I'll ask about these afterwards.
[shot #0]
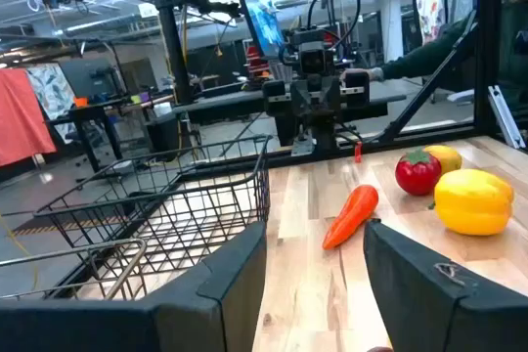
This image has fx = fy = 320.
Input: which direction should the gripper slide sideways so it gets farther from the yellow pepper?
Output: left
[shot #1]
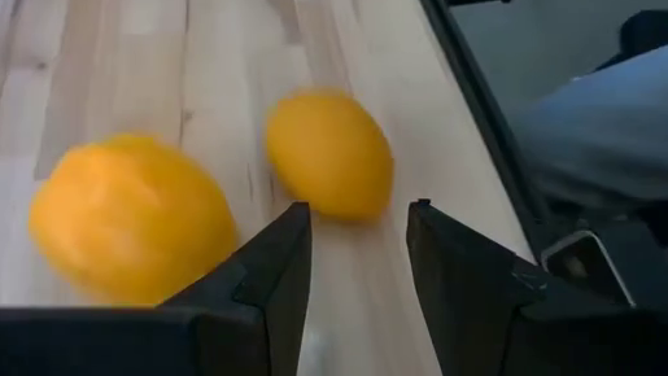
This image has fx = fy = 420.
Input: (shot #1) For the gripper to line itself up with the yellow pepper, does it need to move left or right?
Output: left
